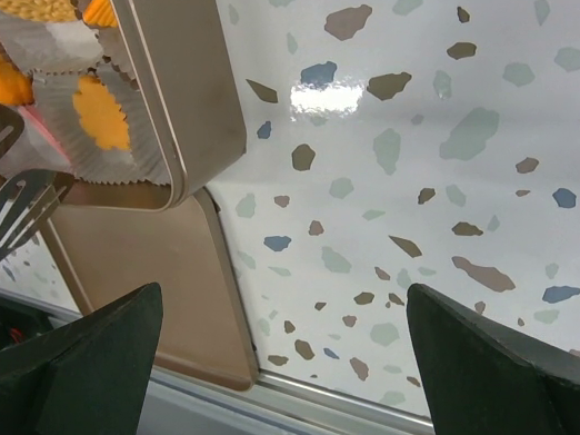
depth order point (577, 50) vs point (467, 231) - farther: point (467, 231)
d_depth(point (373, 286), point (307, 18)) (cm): 6
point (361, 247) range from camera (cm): 24
